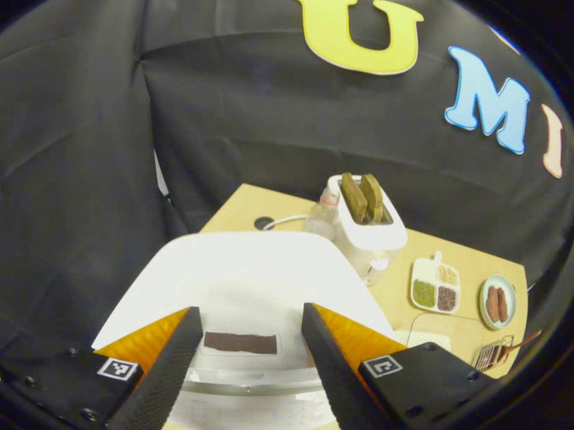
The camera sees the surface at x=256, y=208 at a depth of 688 mm.
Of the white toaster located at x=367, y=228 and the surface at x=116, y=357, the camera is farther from the white toaster located at x=367, y=228.
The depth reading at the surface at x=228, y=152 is 708 mm.
